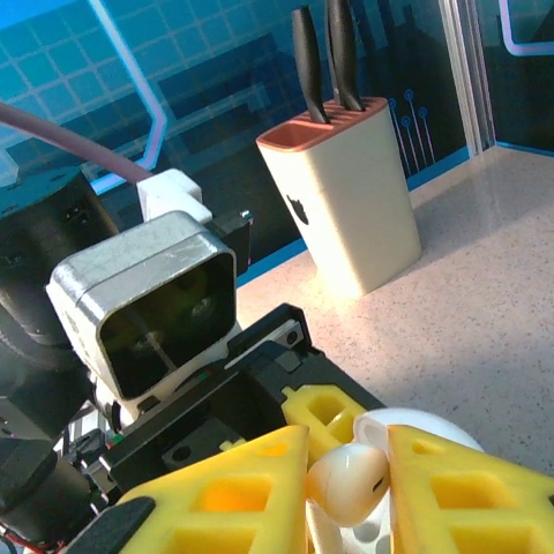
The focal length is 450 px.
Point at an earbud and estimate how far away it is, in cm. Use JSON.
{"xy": [349, 479], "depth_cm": 8.4}
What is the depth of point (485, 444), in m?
0.353
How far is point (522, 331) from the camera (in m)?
0.434
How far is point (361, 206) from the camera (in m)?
0.514
